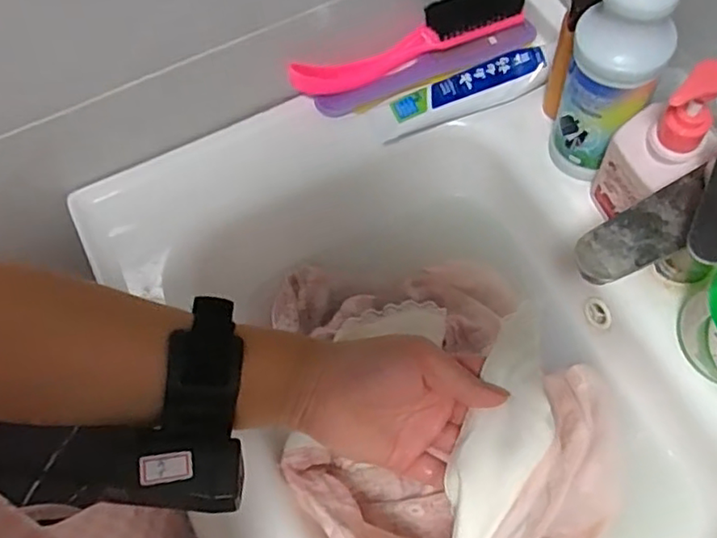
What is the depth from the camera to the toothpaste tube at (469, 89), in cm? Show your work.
Edge pixels: (374, 130), (546, 60)
Actual size across the line of sight ≈ 16.2 cm
Size in the image = √((546 - 374)² + (130 - 60)²) = 186 px
Focal length ≈ 620 px
Depth = focal length · actual size / size in the image = 620 · 16.2 / 186 = 54.0 cm
